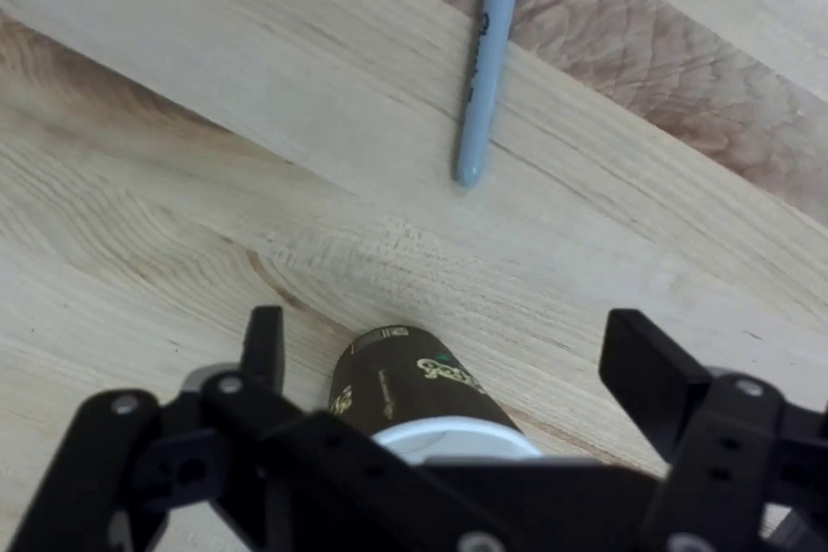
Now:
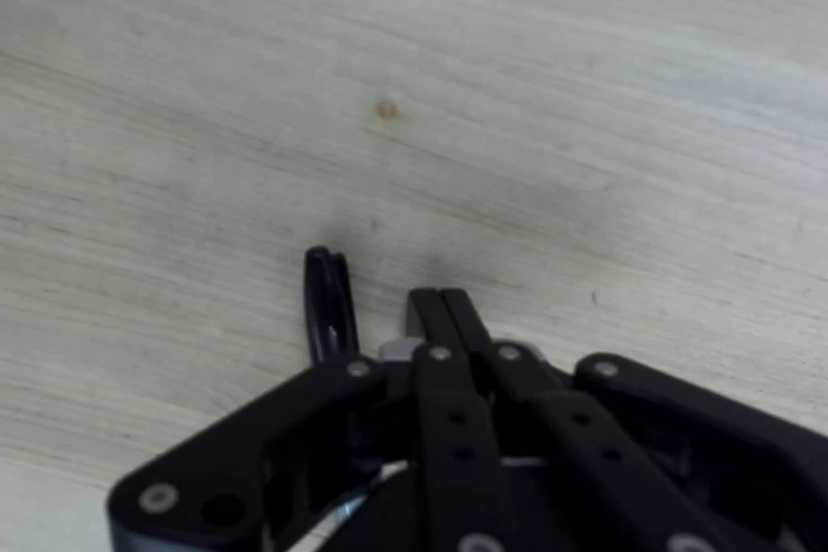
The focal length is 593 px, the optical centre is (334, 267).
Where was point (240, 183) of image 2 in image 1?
out of view
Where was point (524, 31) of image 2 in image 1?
out of view
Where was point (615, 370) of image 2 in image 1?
on the gripper
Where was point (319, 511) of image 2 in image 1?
on the gripper
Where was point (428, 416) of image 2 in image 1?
on the gripper
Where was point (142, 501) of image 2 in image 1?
on the gripper
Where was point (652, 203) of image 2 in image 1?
out of view
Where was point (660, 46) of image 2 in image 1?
out of view
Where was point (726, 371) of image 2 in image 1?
[771, 5]
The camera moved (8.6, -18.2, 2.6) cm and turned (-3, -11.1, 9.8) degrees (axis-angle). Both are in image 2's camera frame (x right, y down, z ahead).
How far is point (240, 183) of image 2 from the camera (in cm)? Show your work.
Same point in image 1: out of view, so can't triangulate
Depth ~ 16.8 cm
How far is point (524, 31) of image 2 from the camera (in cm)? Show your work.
Same point in image 1: out of view, so can't triangulate
Depth ~ 14.9 cm
